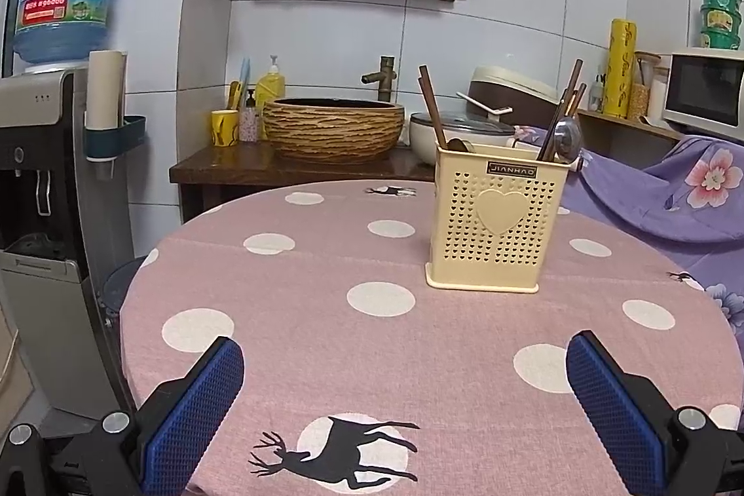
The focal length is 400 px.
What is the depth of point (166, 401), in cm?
7.4
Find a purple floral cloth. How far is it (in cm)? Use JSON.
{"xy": [725, 190], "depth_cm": 69.6}
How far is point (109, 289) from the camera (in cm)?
75.3
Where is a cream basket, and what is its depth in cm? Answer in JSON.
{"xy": [496, 196], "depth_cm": 40.8}
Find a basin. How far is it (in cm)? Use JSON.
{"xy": [303, 128], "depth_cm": 90.3}
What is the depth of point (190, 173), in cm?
85.1
